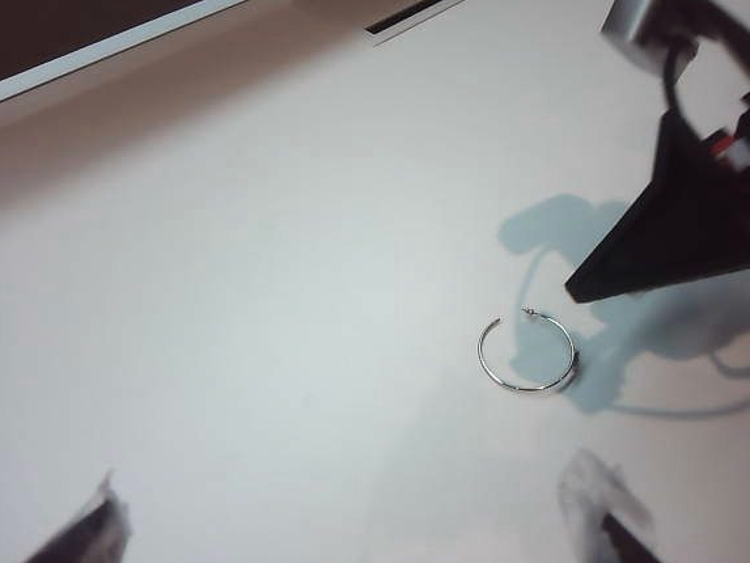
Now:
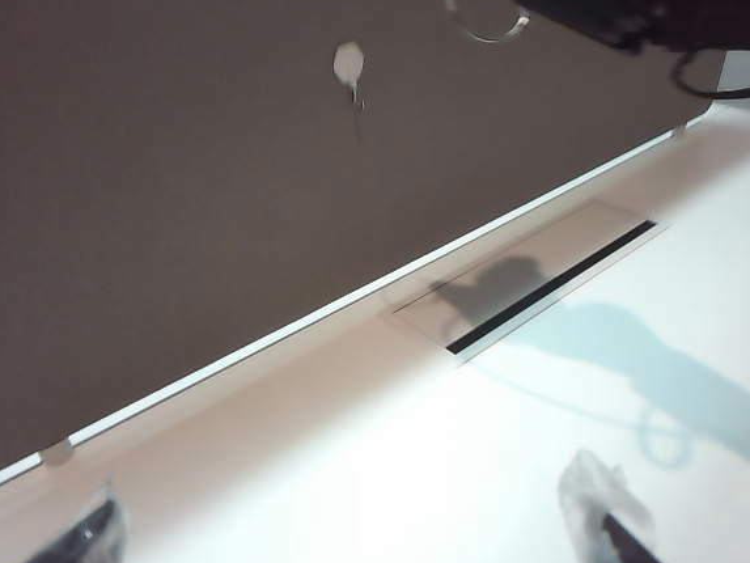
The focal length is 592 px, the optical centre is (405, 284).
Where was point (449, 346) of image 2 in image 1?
[369, 27]
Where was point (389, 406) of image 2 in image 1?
[302, 74]
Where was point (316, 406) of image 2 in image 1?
[226, 75]
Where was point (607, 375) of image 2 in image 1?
[521, 47]
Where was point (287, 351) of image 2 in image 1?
[193, 31]
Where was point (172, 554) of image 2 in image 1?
[87, 186]
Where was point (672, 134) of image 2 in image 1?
out of view
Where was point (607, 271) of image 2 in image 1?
out of view
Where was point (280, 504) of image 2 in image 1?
[194, 149]
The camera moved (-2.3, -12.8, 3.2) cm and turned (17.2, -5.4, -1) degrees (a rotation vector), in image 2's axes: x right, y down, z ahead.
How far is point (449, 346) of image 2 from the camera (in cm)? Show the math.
In image 1: (369, 27)
Lens distortion: small
With the camera's turn undone = (369, 27) rotated by (-17.2, 5.4, 1) degrees = (429, 219)
Disparity in y = 219 - 346 = -127 px
Pixels from centre = 219 - 284 = -65 px
Depth = (focal length * move down - pixels from centre * move ahead) / disparity = (592 * (-12.8) - (-65) * 3.2) / (-127) = (-7577.6 - (-208)) / (-127) = -7369.6 / (-127) = 58.0 cm
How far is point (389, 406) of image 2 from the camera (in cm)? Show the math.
In image 1: (302, 74)
Lens distortion: small
With the camera's turn undone = (302, 74) rotated by (-17.2, 5.4, 1) degrees = (365, 260)
Disparity in y = 260 - 406 = -146 px
Pixels from centre = 260 - 284 = -24 px
Depth = (focal length * move down - pixels from centre * move ahead) / disparity = (592 * (-12.8) - (-24) * 3.2) / (-146) = (-7577.6 - (-76.8)) / (-146) = -7500.8 / (-146) = 51.4 cm
